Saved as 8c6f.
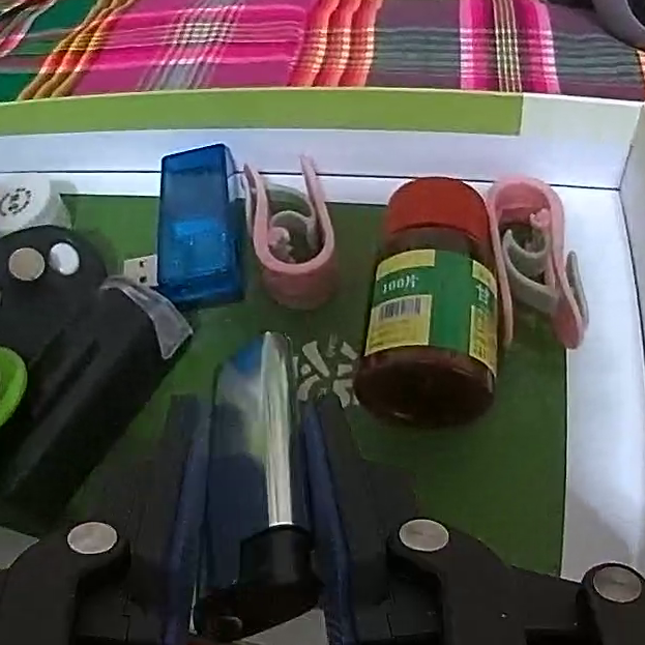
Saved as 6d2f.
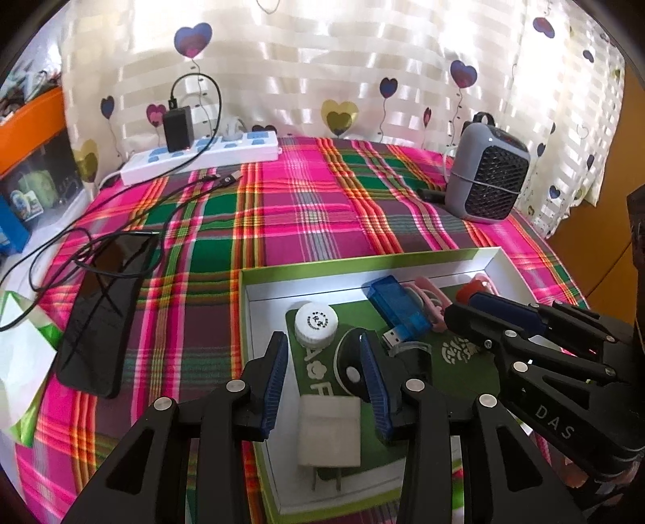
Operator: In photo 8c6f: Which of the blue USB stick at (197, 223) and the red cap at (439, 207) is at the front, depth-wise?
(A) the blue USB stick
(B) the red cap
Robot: (B) the red cap
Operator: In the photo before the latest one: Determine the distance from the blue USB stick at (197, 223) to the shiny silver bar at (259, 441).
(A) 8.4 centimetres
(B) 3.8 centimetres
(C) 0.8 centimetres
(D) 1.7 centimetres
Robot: (A) 8.4 centimetres
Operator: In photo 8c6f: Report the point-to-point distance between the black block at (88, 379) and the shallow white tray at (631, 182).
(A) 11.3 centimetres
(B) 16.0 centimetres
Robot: (B) 16.0 centimetres
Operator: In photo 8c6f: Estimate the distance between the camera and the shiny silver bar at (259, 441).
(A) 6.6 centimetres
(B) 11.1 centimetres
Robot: (B) 11.1 centimetres
